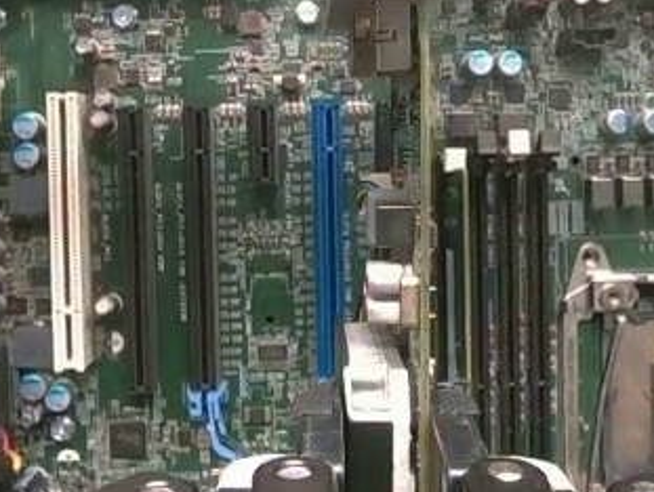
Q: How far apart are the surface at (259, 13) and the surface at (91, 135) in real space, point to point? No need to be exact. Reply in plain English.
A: Around 7 centimeters, point to point.
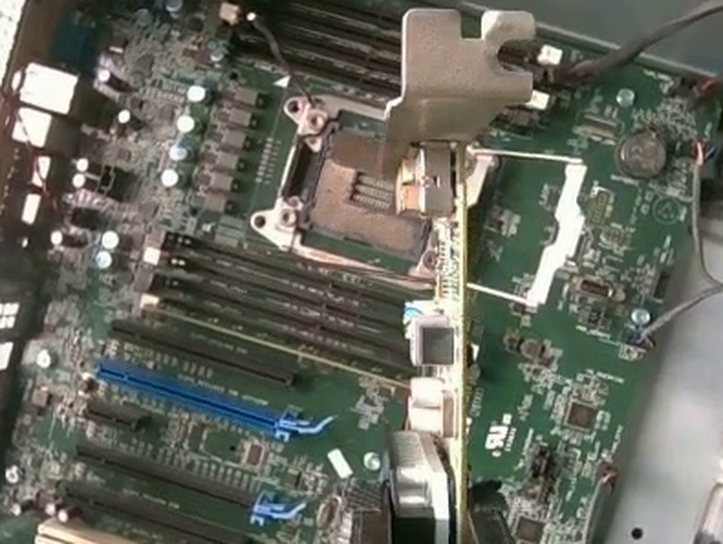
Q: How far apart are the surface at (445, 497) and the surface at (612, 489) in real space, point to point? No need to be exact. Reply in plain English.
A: Around 21 centimeters, point to point.
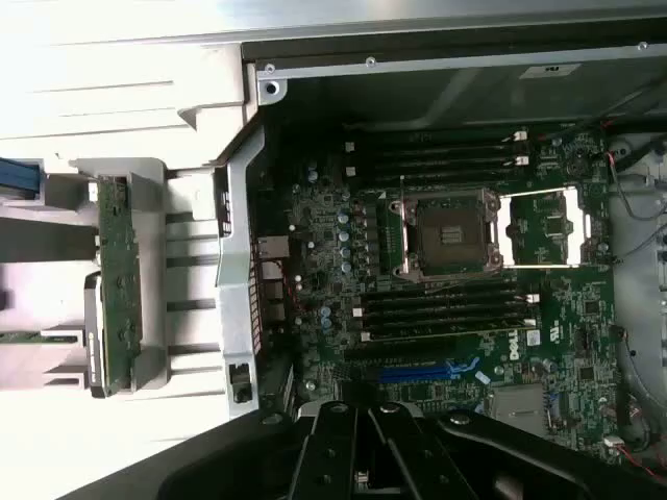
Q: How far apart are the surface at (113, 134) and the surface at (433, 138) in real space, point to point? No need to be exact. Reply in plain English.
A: Around 28 centimeters, point to point.
